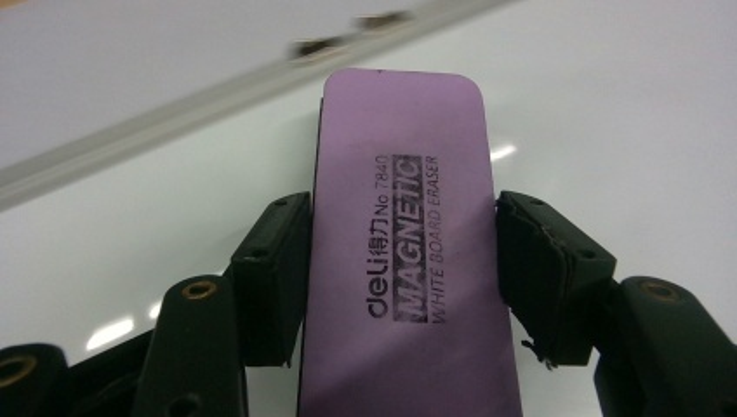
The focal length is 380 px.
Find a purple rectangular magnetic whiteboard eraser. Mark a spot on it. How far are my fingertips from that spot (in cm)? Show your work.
Where the fingertips would meet: pixel (400, 233), depth ≈ 11.4 cm
Purple rectangular magnetic whiteboard eraser: pixel (407, 353), depth ≈ 7.8 cm
Forward = object depth − fingertip depth = 7.8 − 11.4 = -3.6 cm
Right of the fingertips ≈ -0.2 cm
Down from the fingertips ≈ 2.3 cm
Straight-line distance = √(forward² + right² + down²) = √((-3.6)² + (-0.2)² + 2.3²) = 4.3 cm
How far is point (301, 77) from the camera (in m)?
0.157
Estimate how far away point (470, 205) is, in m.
0.093
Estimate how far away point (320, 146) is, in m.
0.098
